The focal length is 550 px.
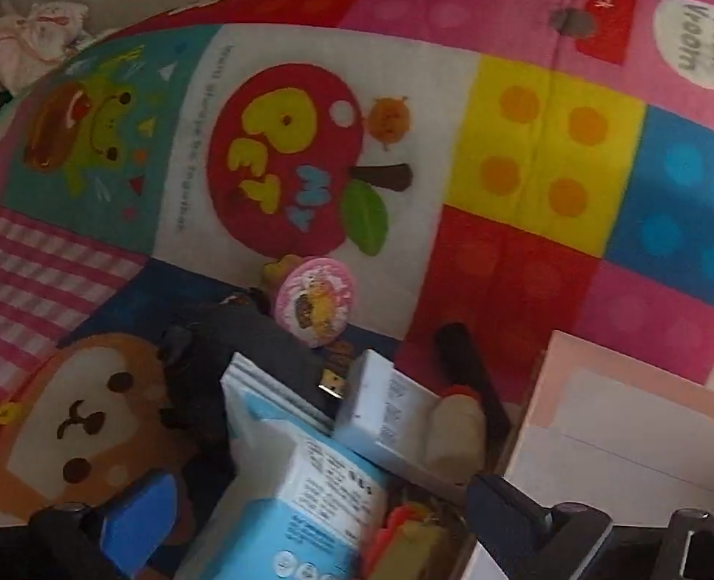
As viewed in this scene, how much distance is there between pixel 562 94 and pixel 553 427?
0.186 m

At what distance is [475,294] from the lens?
0.332m

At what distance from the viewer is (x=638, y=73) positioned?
0.271 m

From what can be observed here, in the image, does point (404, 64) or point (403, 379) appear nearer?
point (403, 379)

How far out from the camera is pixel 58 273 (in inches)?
15.17

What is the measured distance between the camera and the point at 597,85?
0.913 ft

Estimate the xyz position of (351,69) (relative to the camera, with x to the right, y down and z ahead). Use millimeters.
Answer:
(-2, -139, 328)

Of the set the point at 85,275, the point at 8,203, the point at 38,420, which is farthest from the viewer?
the point at 8,203

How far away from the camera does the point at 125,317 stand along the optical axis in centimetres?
34.7

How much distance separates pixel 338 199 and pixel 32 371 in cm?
22.4

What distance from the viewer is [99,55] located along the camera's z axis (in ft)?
1.413

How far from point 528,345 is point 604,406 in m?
0.075

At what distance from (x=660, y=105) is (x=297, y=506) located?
0.278 m

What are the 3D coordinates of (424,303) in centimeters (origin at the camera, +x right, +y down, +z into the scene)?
(4.2, 0.8, 34.4)

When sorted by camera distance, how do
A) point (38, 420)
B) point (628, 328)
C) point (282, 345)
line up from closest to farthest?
point (282, 345)
point (38, 420)
point (628, 328)

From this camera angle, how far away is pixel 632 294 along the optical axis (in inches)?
11.63

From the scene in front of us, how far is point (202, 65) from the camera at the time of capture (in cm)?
36.8

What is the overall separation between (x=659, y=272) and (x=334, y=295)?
0.193 meters

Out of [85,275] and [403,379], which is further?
[85,275]

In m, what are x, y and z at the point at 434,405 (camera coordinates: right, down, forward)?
(0.038, 0.056, 0.264)

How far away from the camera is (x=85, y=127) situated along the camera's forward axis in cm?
40.7

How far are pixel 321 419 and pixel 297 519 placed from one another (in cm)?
5.9

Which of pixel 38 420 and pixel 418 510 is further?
pixel 38 420
